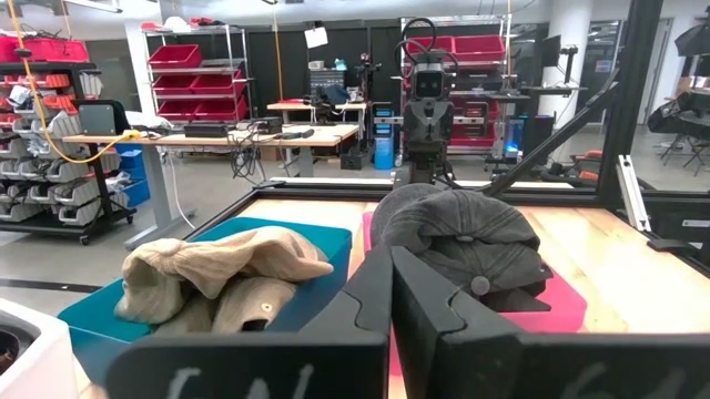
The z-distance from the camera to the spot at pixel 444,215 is 0.349 m.
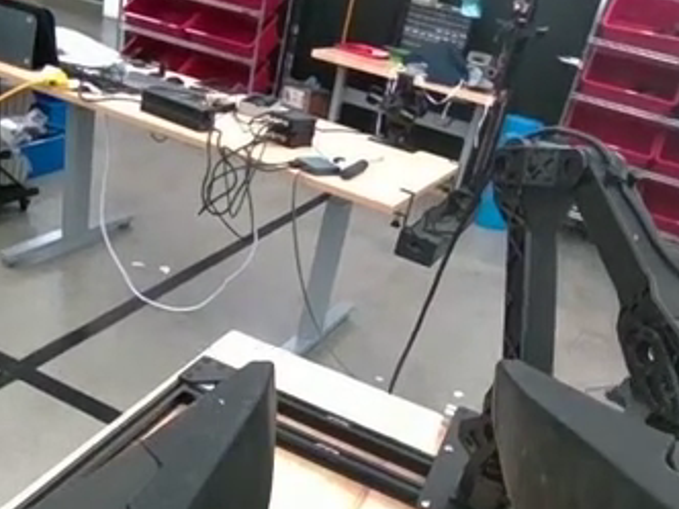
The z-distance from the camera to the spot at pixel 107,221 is 3.327 m.
